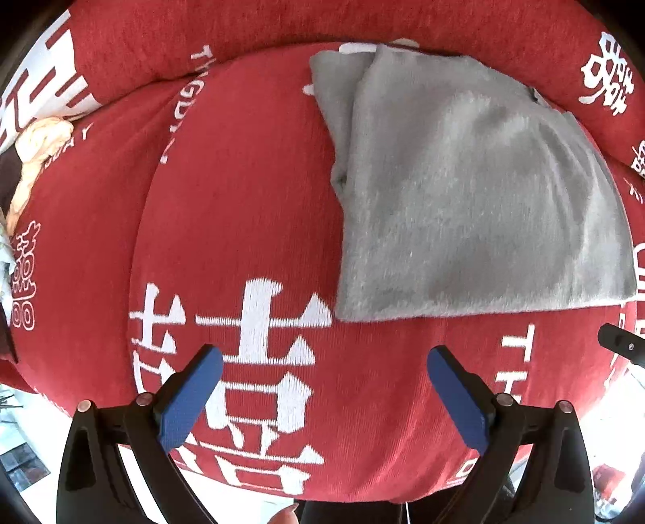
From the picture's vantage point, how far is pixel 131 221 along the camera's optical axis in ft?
0.669

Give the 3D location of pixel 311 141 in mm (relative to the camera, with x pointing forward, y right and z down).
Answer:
(210, -11, -124)

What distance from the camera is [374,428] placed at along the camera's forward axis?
17.8cm

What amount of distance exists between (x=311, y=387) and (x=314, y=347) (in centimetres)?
3.4

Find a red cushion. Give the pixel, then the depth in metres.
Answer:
[241,201], 0.204 metres

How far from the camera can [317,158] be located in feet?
0.681

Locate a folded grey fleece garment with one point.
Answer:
(463, 193)

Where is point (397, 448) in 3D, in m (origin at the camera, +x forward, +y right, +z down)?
(0.174, 0.066, 0.155)

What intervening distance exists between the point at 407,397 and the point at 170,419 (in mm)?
175

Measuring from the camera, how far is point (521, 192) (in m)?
0.171

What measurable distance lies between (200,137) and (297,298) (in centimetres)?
20.0

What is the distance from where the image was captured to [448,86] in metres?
0.180

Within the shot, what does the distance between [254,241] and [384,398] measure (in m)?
0.168

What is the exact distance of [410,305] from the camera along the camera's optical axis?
168 mm

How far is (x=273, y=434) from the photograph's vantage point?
0.183 metres

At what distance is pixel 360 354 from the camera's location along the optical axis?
0.185m
